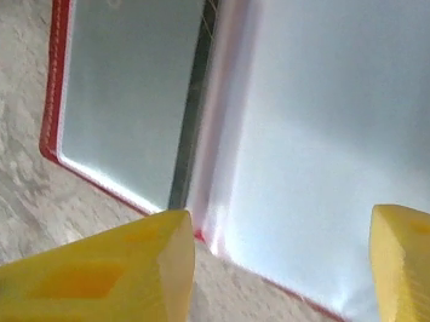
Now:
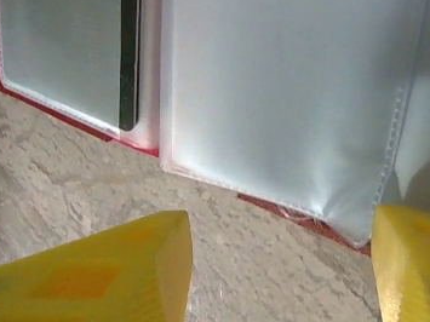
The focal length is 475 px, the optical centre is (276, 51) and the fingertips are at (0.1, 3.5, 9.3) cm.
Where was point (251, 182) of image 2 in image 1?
[280, 274]
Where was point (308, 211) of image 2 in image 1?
[329, 307]
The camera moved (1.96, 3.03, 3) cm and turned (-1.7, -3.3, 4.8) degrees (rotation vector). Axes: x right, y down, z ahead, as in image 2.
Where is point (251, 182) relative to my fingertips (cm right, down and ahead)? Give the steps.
Same point in image 1: (280, 274)
Lens distortion: small
Corrected for the turn = (280, 274) rotated by (1.7, 3.3, -4.8) degrees = (325, 255)
Parallax in x = 325 − 251 = 74 px
Pixels from centre = 325 − 276 = 49 px
Depth = (focal length × move right − pixels from centre × move ahead) / parallax = (475 × 1.96 − 49 × 3) / 74 = (931 − 147) / 74 = 784 / 74 = 10.6 cm
Right of the camera = (x − centre x) × depth / focal length = (251 − 276) × 10.6 / 475 = -0.6 cm
Down from the camera = (y − centre y) × depth / focal length = (182 − 51) × 10.6 / 475 = 2.9 cm
Offset = (right, down, depth) − fingertips = (-0.6, 2.9, 10.6) − (0.1, 3.5, 9.3) = (-0.7, -0.6, 1.3) cm
Between the fingers? maybe
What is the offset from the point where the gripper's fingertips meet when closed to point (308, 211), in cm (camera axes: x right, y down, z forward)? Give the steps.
Same point in image 1: (329, 307)
Lens distortion: small
Corrected for the turn = (329, 307) rotated by (1.7, 3.3, -4.8) degrees = (376, 285)
Parallax in y = 285 − 211 = 74 px
Pixels from centre = 285 − 51 = 234 px
Depth = (focal length × move down − pixels from centre × move ahead) / parallax = (475 × 3.03 − 234 × 3) / 74 = (1439.25 − 702) / 74 = 737.25 / 74 = 10.0 cm
Right of the camera = (x − centre x) × depth / focal length = (308 − 276) × 10.0 / 475 = 0.7 cm
Down from the camera = (y − centre y) × depth / focal length = (211 − 51) × 10.0 / 475 = 3.4 cm
Offset = (right, down, depth) − fingertips = (0.7, 3.4, 10.0) − (0.1, 3.5, 9.3) = (0.6, -0.1, 0.7) cm
Between the fingers? maybe
